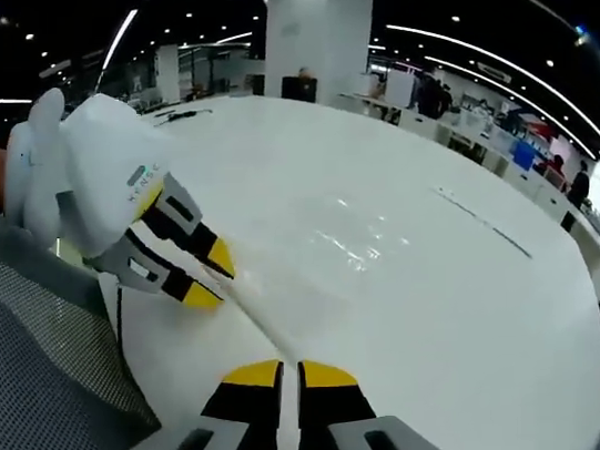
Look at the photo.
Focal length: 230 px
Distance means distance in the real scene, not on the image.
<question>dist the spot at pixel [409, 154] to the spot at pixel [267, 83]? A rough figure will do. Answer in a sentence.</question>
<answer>Measured point to point, the spot at pixel [409, 154] and the spot at pixel [267, 83] are 2.40m apart.</answer>
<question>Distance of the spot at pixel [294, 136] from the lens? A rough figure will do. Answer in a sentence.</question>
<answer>The range from the camera to the spot at pixel [294, 136] is 0.63m.</answer>
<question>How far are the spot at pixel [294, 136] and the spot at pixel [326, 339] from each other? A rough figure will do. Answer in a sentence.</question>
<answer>A string stretched from the spot at pixel [294, 136] to the spot at pixel [326, 339] would measure 0.57m.</answer>
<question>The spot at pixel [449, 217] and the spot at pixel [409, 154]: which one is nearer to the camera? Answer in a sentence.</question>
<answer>Of the spot at pixel [449, 217] and the spot at pixel [409, 154], the camera is closer to the spot at pixel [449, 217].</answer>
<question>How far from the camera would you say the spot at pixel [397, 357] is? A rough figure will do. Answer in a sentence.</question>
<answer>In this image, the depth of the spot at pixel [397, 357] is roughly 0.17m.</answer>
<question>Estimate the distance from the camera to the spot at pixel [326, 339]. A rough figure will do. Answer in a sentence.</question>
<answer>The estimated depth of the spot at pixel [326, 339] from the camera is 0.18m.</answer>
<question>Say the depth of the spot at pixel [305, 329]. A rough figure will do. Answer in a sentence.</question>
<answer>Relative to the camera, the spot at pixel [305, 329] sits at a depth of 0.19m.</answer>
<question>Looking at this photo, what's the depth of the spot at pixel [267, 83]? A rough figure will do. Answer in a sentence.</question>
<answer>Measured from the camera, the spot at pixel [267, 83] is 2.40m away.</answer>
